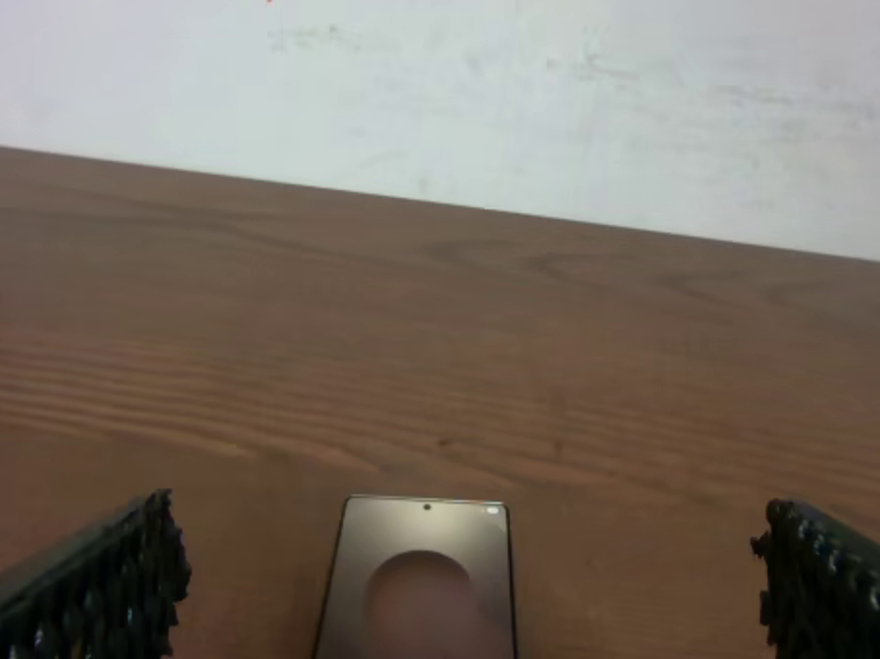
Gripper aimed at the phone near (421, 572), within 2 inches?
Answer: no
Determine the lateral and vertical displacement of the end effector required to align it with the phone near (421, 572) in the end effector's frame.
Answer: Go 2.8 centimeters to the left and 14.6 centimeters down.
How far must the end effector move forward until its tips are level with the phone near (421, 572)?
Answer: Roughly 12.1 centimeters ahead of the tips.
